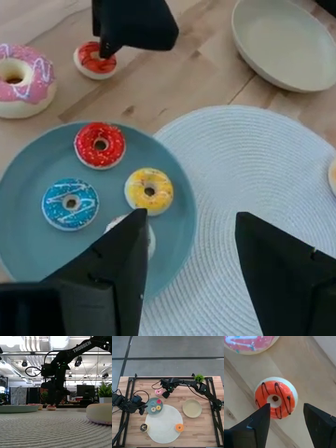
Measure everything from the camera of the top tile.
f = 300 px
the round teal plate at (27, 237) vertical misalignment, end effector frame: Down 9.5 centimetres.
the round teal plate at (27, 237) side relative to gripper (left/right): Left.
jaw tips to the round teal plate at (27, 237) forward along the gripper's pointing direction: 13.9 centimetres.
